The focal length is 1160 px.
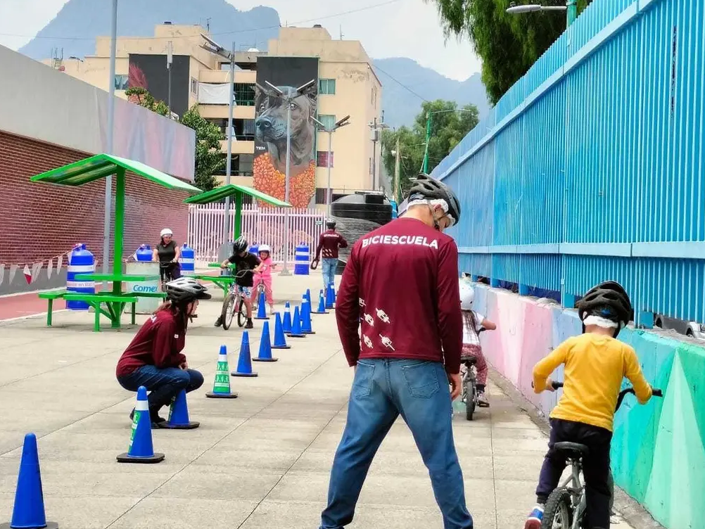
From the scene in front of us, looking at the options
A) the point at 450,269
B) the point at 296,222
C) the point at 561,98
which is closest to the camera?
the point at 450,269

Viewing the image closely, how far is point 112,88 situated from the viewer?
86.4ft

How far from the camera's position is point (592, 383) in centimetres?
571

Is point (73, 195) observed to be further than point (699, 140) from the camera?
Yes

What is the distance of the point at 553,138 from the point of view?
11130 mm

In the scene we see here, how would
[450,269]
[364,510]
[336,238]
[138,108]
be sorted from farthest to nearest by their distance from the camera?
1. [138,108]
2. [336,238]
3. [364,510]
4. [450,269]

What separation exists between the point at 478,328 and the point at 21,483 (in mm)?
6204

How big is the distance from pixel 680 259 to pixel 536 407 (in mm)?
5179

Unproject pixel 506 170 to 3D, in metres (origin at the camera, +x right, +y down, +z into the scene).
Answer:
(1.89, -1.15, 14.27)

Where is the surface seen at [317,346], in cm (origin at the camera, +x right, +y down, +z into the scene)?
(-54, 127, 1807)

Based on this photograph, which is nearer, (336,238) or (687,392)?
(687,392)

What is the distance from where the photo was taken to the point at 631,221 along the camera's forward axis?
7.93 meters

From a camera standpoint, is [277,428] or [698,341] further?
[277,428]

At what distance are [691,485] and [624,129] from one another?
2996 millimetres

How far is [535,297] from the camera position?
42.8 ft

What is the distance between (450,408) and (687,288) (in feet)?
5.60

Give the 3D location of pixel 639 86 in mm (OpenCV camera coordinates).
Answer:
(1939, -1199, 7856)

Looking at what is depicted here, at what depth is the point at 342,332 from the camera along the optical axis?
6.00 metres

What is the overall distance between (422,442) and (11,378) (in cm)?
814

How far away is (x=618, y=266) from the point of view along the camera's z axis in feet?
27.1

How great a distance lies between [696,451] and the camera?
6070 mm

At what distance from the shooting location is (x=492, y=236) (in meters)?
15.6

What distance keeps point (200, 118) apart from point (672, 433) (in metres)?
72.3
